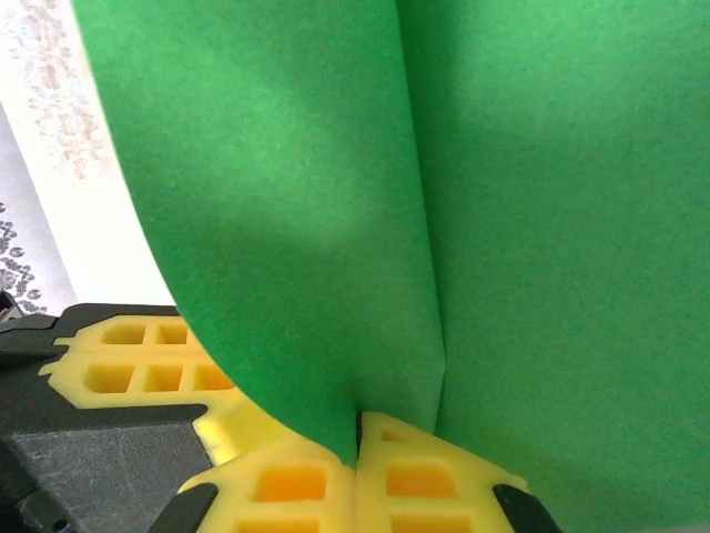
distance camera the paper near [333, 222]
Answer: From the viewpoint of this photo, the paper near [333, 222] is 6.5 centimeters away.
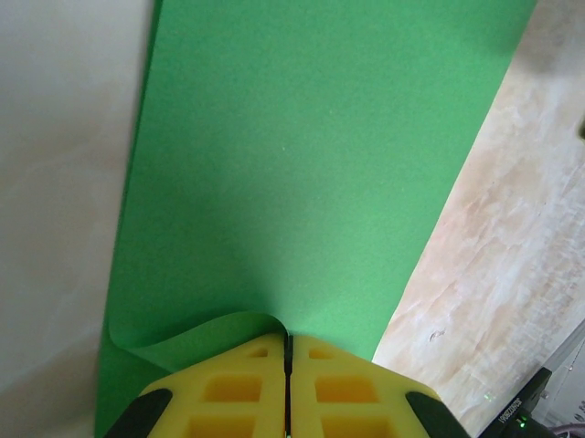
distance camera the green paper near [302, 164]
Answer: From the viewpoint of this photo, the green paper near [302, 164] is 8.2 centimeters away.
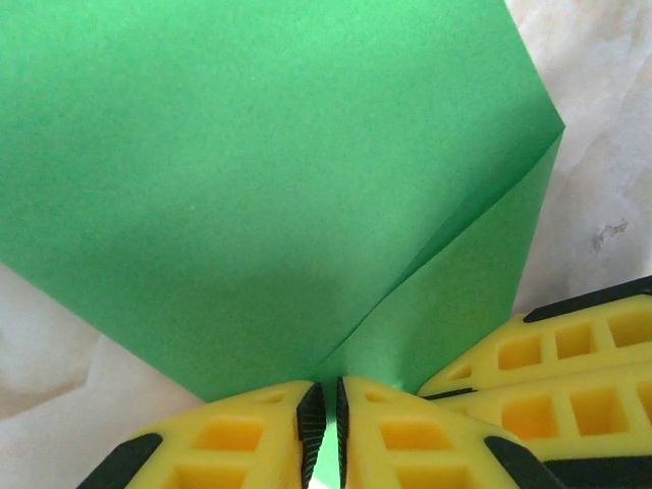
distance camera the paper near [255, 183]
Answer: From the viewpoint of this photo, the paper near [255, 183] is 7.2 centimeters away.
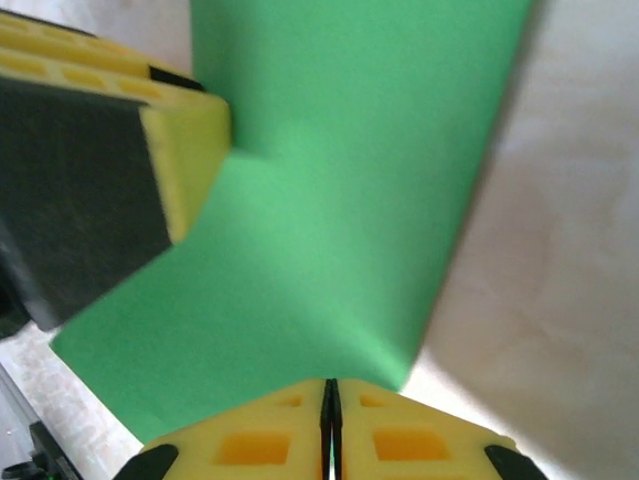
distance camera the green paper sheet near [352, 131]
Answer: From the viewpoint of this photo, the green paper sheet near [352, 131] is 9.8 centimeters away.
